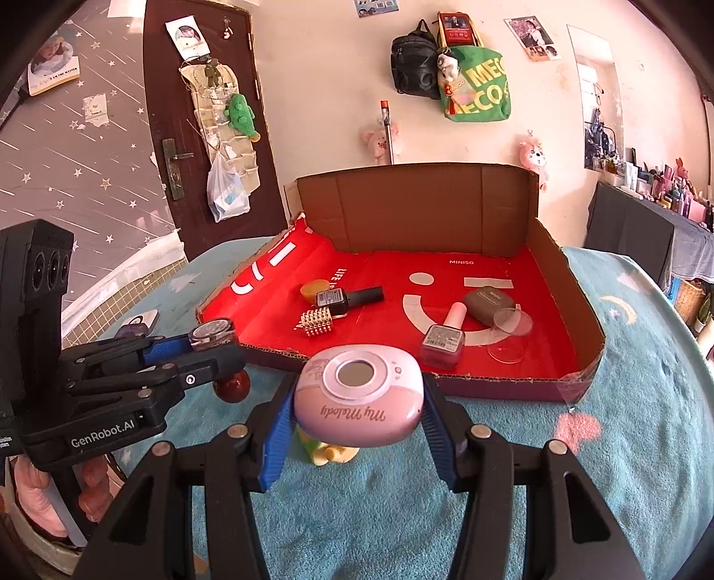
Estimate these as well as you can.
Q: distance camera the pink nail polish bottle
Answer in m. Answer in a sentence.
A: The depth is 0.22 metres.
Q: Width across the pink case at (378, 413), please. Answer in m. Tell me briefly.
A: 0.05 metres
